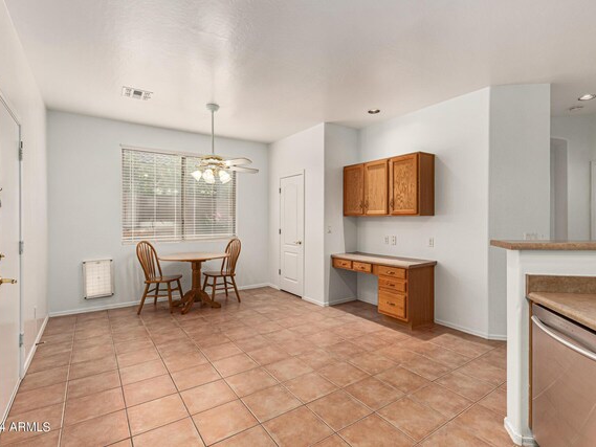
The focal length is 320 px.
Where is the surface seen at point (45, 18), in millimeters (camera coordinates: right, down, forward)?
(-1856, -1514, 2447)

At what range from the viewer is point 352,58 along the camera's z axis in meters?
2.90

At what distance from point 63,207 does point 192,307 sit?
7.30 feet

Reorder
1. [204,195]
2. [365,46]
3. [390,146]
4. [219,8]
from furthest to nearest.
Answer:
1. [204,195]
2. [390,146]
3. [365,46]
4. [219,8]

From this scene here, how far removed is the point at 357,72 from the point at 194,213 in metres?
3.64

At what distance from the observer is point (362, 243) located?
514cm

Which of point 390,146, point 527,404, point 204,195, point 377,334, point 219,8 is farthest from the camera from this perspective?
point 204,195

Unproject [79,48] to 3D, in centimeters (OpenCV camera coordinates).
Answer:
(-189, -152, 287)

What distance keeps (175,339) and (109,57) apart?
288 cm

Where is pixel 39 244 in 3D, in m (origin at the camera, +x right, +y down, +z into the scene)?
(-2.85, 0.23, 3.67)

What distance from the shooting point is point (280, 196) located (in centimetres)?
595

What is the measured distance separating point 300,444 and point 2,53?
319 cm

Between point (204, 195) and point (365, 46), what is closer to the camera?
point (365, 46)

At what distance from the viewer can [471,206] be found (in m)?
3.61

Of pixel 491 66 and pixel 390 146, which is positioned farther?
pixel 390 146

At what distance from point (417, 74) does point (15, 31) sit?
348 centimetres

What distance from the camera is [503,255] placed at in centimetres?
340

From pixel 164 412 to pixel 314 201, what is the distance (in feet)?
11.5

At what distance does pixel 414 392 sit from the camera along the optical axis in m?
2.40

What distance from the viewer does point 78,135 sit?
463 centimetres

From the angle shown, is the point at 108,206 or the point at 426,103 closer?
the point at 426,103

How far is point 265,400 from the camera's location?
92.5 inches

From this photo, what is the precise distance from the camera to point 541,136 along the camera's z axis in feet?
11.0
